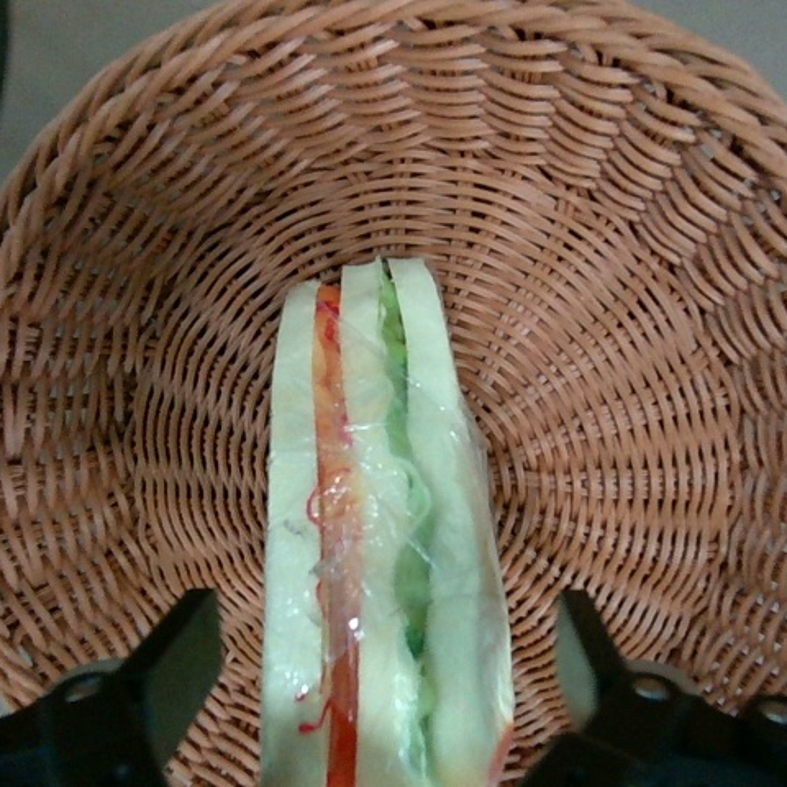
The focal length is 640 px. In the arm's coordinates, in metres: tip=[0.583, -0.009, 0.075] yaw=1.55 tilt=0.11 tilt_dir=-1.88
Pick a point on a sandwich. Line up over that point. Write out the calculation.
Sandwich: pixel (379, 541)
Spot straight below the gripper: (393, 605)
Offset right in the image ≈ 0.001 m
Offset up in the image ≈ 0.025 m
Image right, in the arm's axes = (cos(yaw), sin(yaw)) = (cos(1.55), sin(1.55)) = (0.021, 1.000)
Image up, in the arm's axes = (-sin(yaw), cos(yaw)) = (-1.000, 0.021)
Move = offset right × image right + offset up × image up = 0.001 × (0.021, 1.000) + 0.025 × (-1.000, 0.021) = (-0.025, 0.002) m
Target = tip + move = (0.583, -0.009) + (-0.025, 0.002) = (0.558, -0.007) m
Length of the move = √((-0.025)² + 0.002²) = 0.025 m
Lined up already (within 0.02 m)? 0.025 ≥ 0.02, so no
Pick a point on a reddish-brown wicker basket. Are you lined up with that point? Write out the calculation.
Reddish-brown wicker basket: pixel (682, 328)
Spot straight below the gripper: (393, 605)
Offset right in the image ≈ 0.085 m
Offset up in the image ≈ 0.069 m
Image right, in the arm's axes = (cos(yaw), sin(yaw)) = (cos(1.55), sin(1.55)) = (0.021, 1.000)
Image up, in the arm's axes = (-sin(yaw), cos(yaw)) = (-1.000, 0.021)
Move = offset right × image right + offset up × image up = 0.085 × (0.021, 1.000) + 0.069 × (-1.000, 0.021) = (-0.067, 0.086) m
Target = tip + move = (0.583, -0.009) + (-0.067, 0.086) = (0.516, 0.077) m
Length of the move = √((-0.067)² + 0.086²) = 0.109 m
Lined up (within 0.02 m)? 0.109 ≥ 0.02, so no
